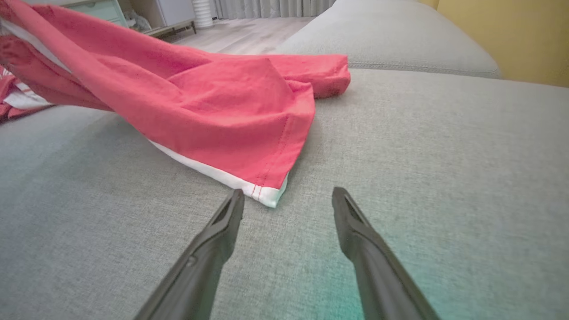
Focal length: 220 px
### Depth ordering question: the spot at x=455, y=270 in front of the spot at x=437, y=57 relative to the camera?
yes

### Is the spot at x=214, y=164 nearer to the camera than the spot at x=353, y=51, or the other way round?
the spot at x=214, y=164

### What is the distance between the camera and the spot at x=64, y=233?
about 14.8 centimeters

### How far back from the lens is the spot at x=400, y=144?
about 17.7 centimeters

